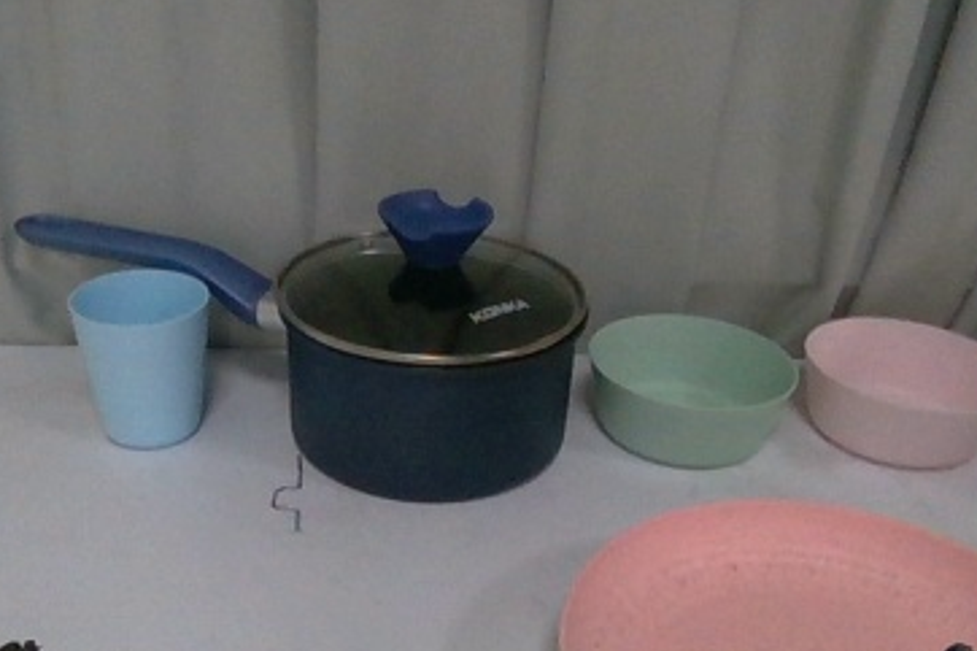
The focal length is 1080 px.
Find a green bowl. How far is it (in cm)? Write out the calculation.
Position in the image: (684, 422)
Edges: (595, 390), (794, 390)
Size in pixels = 794 - 595 = 199 px
Actual size ≈ 11.2 cm
Depth = focal length * actual size / size in pixels = 1080 * 11.2 / 199 = 60.8 cm
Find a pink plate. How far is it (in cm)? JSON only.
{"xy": [751, 641], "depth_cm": 47.0}
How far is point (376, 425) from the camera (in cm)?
54.9
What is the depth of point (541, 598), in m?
0.51
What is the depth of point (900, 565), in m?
0.49
